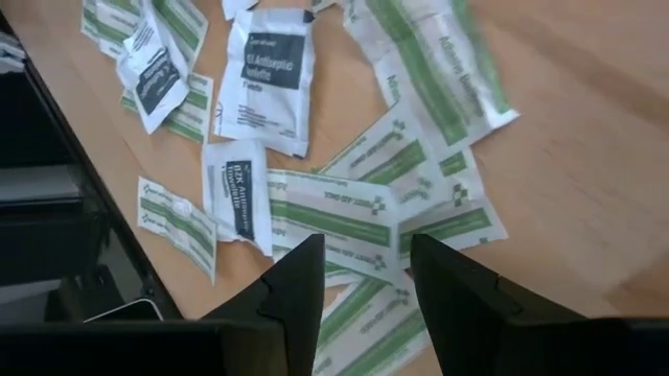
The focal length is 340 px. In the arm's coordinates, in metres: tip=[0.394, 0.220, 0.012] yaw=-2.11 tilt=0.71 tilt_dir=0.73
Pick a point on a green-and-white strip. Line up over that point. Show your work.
Green-and-white strip: at (345, 221)
Where the gripper would land: (389, 236)
Offset right in the picture ≈ -0.018 m
Offset up in the picture ≈ 0.003 m
Picture right, in the arm's axes = (cos(yaw), sin(yaw)) = (cos(-2.11), sin(-2.11)) = (-0.513, -0.858)
Picture up, in the arm's axes = (-sin(yaw), cos(yaw)) = (0.858, -0.513)
Move = offset right × picture right + offset up × picture up = -0.018 × (-0.513, -0.858) + 0.003 × (0.858, -0.513) = (0.012, 0.014) m
New position = tip + move = (0.394, 0.220) + (0.012, 0.014) = (0.406, 0.234) m
Length of the move = √(0.012² + 0.014²) = 0.018 m
Already lined up (within 0.02 m)? 0.018 < 0.02, so yes
